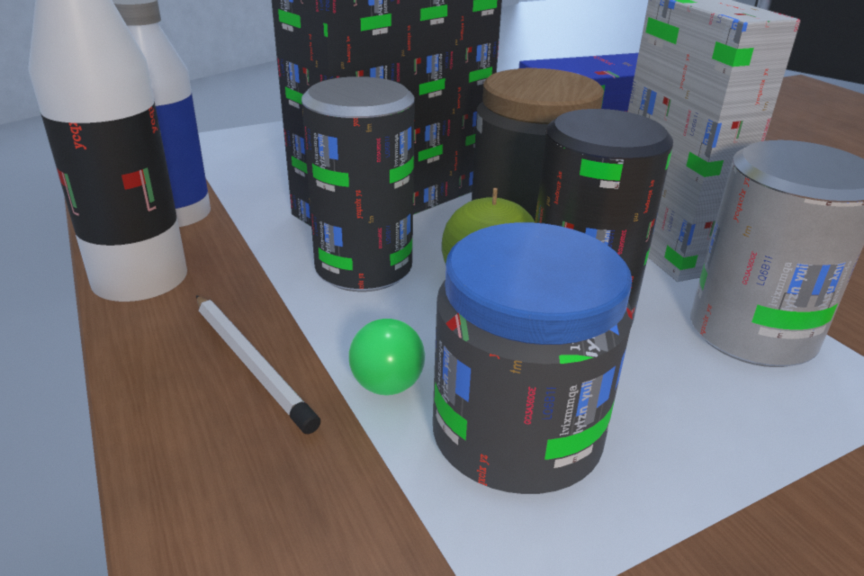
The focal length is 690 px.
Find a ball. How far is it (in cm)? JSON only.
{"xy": [386, 356], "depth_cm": 34.1}
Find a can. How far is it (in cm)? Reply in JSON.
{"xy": [780, 252], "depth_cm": 35.3}
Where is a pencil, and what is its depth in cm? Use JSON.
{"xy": [260, 368], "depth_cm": 36.5}
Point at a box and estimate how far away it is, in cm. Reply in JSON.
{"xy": [705, 109], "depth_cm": 41.5}
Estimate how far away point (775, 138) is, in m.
0.709
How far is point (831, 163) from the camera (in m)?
0.361
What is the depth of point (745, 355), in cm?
38.9
